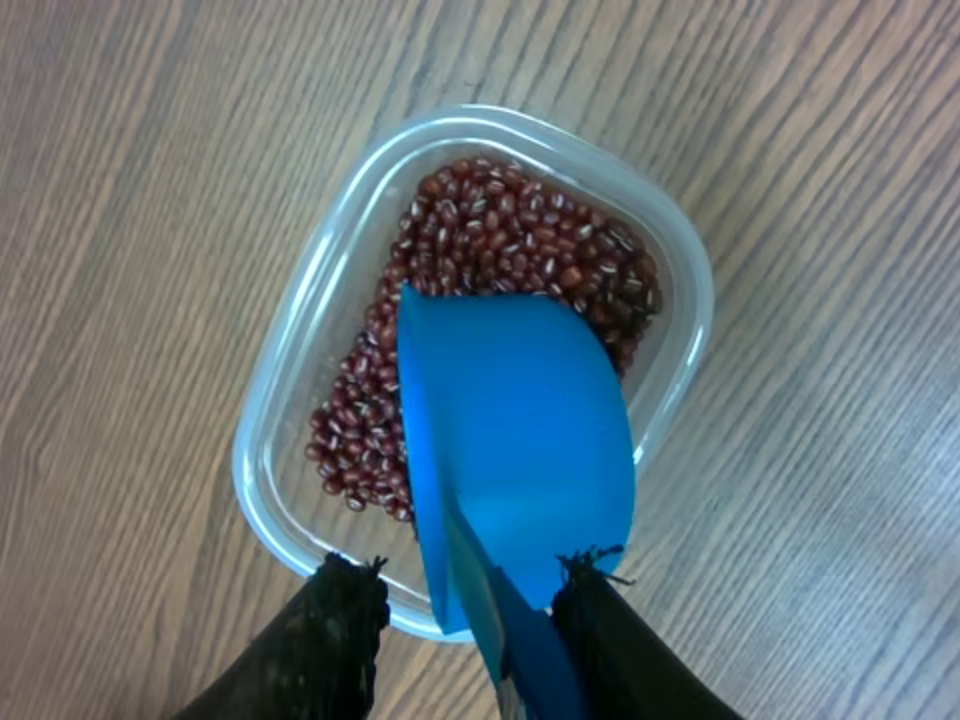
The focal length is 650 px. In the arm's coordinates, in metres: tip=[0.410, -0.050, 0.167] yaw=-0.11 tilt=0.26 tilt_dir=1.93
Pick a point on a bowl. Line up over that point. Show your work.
Bowl: at (547, 153)
Spot straight below the gripper: (525, 358)
Error right in the image ~ 0.008 m
Error up in the image ~ 0.072 m
Image right, in the arm's axes = (cos(yaw), sin(yaw)) = (cos(-0.11), sin(-0.11)) = (0.994, -0.110)
Image up, in the arm's axes = (-sin(yaw), cos(yaw)) = (0.110, 0.994)
Move = error right * image right + error up * image up = 0.008 * (0.994, -0.110) + 0.072 * (0.110, 0.994) = (0.016, 0.071) m
New position = tip + move = (0.410, -0.050) + (0.016, 0.071) = (0.426, 0.021) m
Length of the move = sqrt(0.016**2 + 0.071**2) = 0.073 m
Lined up to begin with (within 0.02 m)? 0.073 >= 0.02, so no
